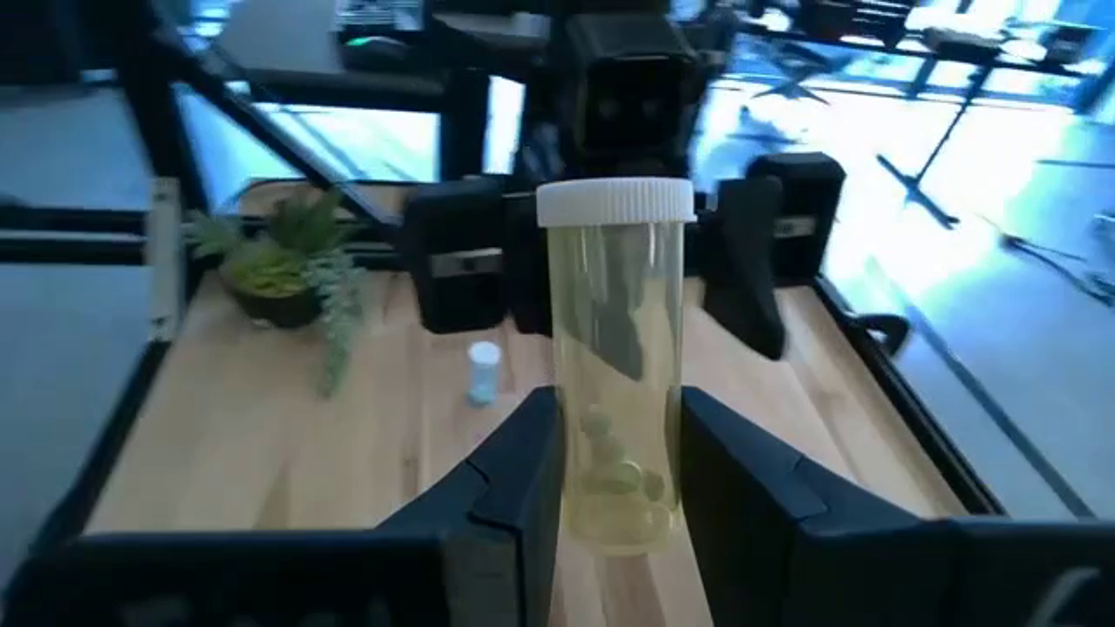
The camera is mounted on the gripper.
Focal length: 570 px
Input: Quick check: width of the pale yellow bottle? In inches, please. Reply in plain English.
Output: The physical width of the pale yellow bottle comes out to 0.9 inches.
Input: How long does the pale yellow bottle measure from end to end? In inches, please. Reply in plain English.
Output: The real-world length of the pale yellow bottle comes to approximately 2.6 inches.
Input: Guess how far the pale yellow bottle is from the lens. In inches, please. Reply in plain English.
Output: The distance from the camera to the pale yellow bottle is 3.6 inches.
